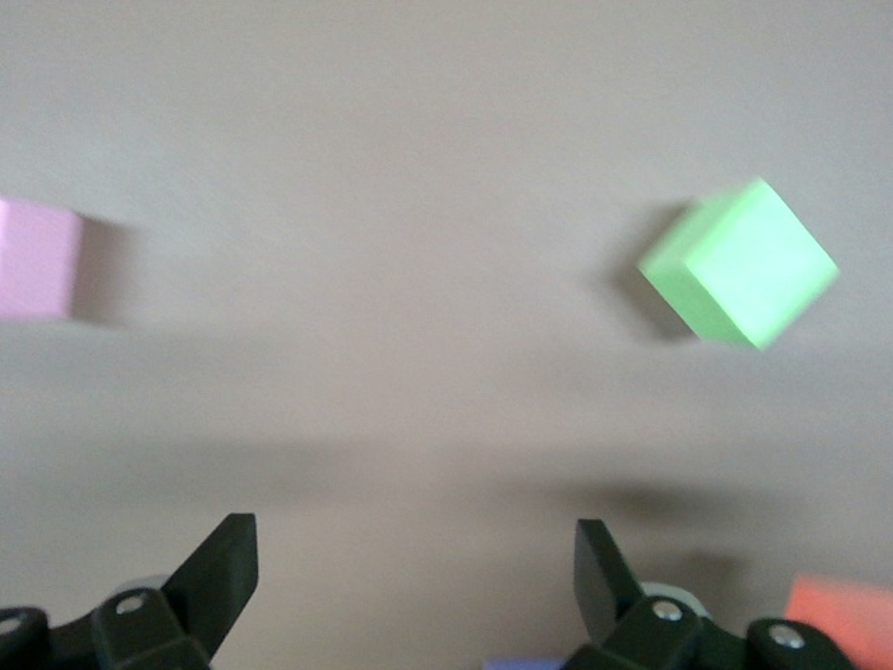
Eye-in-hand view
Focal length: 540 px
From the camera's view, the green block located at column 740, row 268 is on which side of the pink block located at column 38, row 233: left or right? Right
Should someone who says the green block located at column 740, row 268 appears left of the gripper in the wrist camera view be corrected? Yes
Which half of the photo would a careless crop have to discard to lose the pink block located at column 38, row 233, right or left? Left
